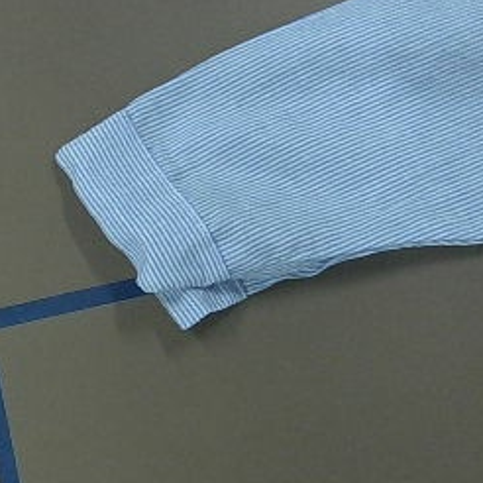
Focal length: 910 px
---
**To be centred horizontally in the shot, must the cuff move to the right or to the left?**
right

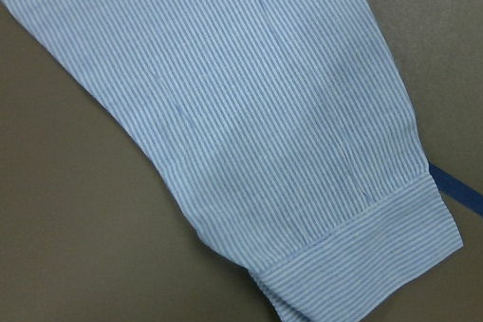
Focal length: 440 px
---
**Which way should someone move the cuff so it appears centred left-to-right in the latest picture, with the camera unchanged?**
left

